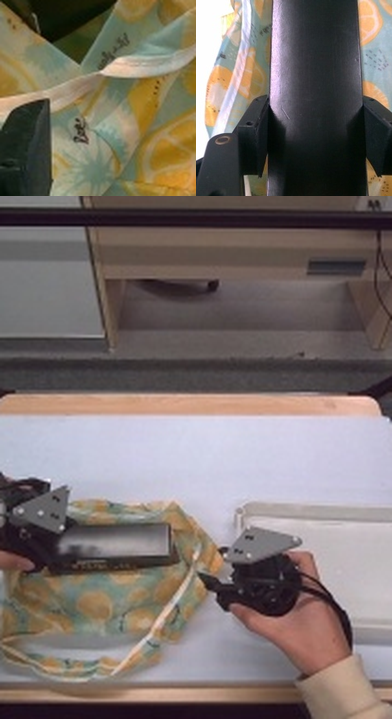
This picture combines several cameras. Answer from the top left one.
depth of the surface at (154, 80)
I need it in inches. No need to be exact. 5
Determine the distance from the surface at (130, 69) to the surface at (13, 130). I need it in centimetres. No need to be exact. 5
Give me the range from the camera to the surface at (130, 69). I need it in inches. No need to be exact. 5
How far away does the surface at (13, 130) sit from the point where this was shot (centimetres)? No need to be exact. 9
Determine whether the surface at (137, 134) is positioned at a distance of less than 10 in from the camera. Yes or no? Yes
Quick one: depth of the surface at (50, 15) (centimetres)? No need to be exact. 13
